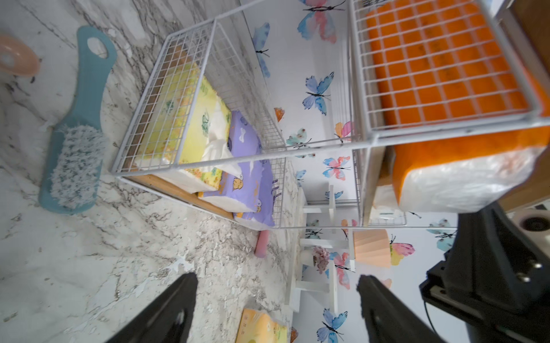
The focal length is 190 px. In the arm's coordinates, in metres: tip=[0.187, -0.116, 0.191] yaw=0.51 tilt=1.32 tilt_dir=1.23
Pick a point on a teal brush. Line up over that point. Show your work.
Teal brush: pixel (78, 133)
Going straight down, the gripper lands at: (56, 261)
Offset right in the image ≈ -0.011 m, after correcting for the viewing angle (in raw pixels, the point is right of the landing spot)
Offset up in the image ≈ 0.097 m
Image right, in the arm's axes = (cos(yaw), sin(yaw)) = (cos(0.51), sin(0.51)) = (0.873, 0.488)
Image up, in the arm's axes = (-sin(yaw), cos(yaw)) = (-0.488, 0.873)
Move = offset right · image right + offset up · image up = -0.011 · (0.873, 0.488) + 0.097 · (-0.488, 0.873) = (-0.057, 0.079) m
New position = tip + move = (0.187, -0.116) + (-0.057, 0.079) = (0.130, -0.037) m
Distance to move = √((-0.057)² + 0.079²) = 0.097 m
Lined up already (within 0.02 m)? 0.097 ≥ 0.02, so no
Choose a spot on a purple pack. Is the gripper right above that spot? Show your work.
Purple pack: pixel (247, 177)
Going straight down, the gripper lands at: (56, 261)
Offset right in the image ≈ 0.168 m
Offset up in the image ≈ 0.093 m
Image right, in the arm's axes = (cos(yaw), sin(yaw)) = (cos(0.51), sin(0.51)) = (0.873, 0.488)
Image up, in the arm's axes = (-sin(yaw), cos(yaw)) = (-0.488, 0.873)
Move = offset right · image right + offset up · image up = 0.168 · (0.873, 0.488) + 0.093 · (-0.488, 0.873) = (0.101, 0.163) m
New position = tip + move = (0.187, -0.116) + (0.101, 0.163) = (0.288, 0.047) m
Distance to move = √(0.101² + 0.163²) = 0.192 m
Lined up (within 0.02 m)? 0.192 ≥ 0.02, so no
